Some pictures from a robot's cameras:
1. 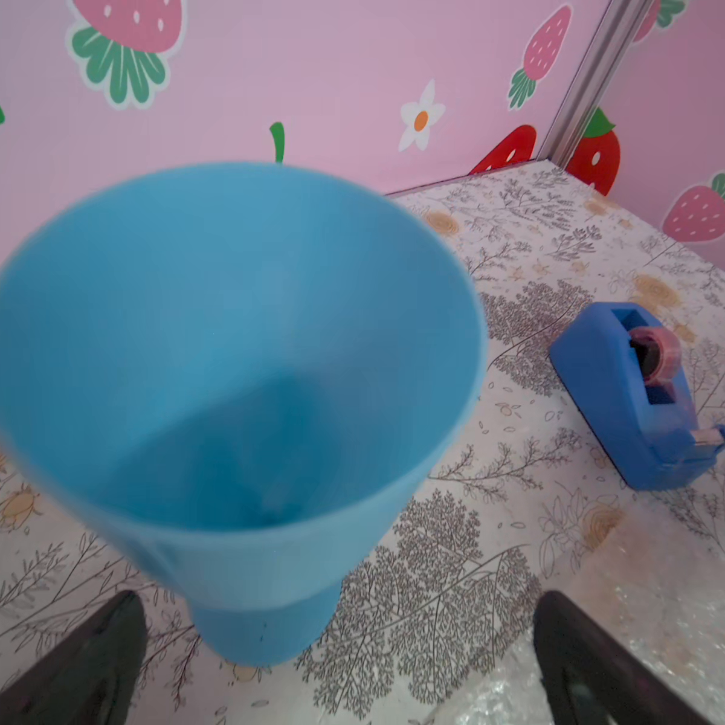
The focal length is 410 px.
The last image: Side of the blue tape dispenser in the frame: right.
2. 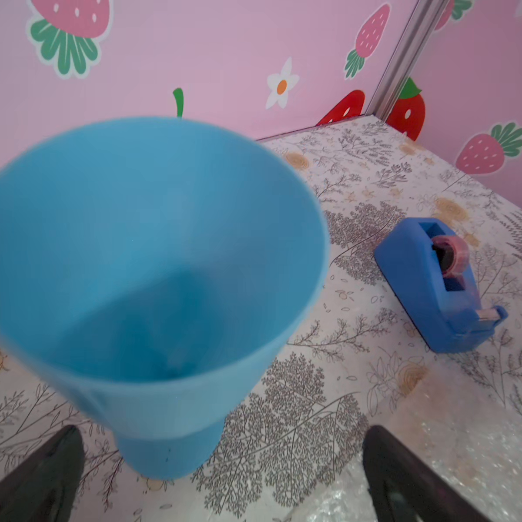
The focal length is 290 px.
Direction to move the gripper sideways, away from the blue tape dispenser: left.
